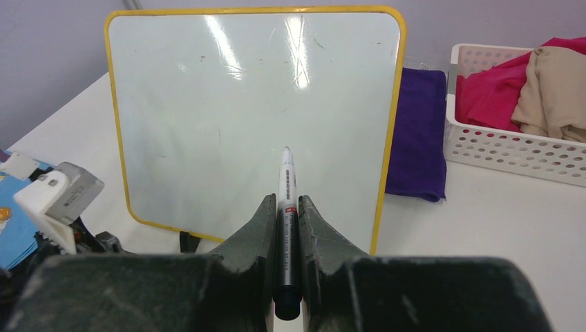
In camera coordinates, point 343,48 has a depth of 283mm.
As for point 334,221 and point 175,180, the farther away is point 175,180.
The distance between the lens and point 365,173 is 310mm.
The distance between the lens and point 19,52 is 620mm.
From the viewpoint of this photo, point 124,140 is 397mm away.
